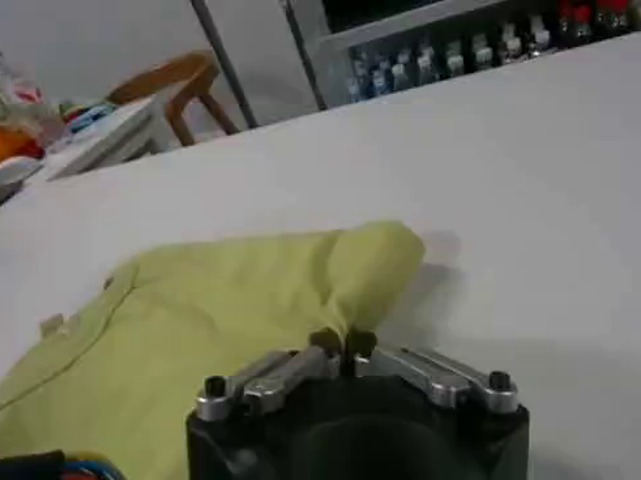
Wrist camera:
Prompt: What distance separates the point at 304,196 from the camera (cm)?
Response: Its depth is about 39.7 cm.

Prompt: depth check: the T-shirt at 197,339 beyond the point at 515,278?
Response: Yes.

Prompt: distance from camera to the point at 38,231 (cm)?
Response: It's roughly 59.1 cm from the lens.

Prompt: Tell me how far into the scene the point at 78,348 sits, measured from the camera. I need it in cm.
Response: Depth: 31.9 cm.

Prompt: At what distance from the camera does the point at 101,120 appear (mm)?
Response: Roughly 1093 mm.

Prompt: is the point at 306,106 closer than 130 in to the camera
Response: Yes.

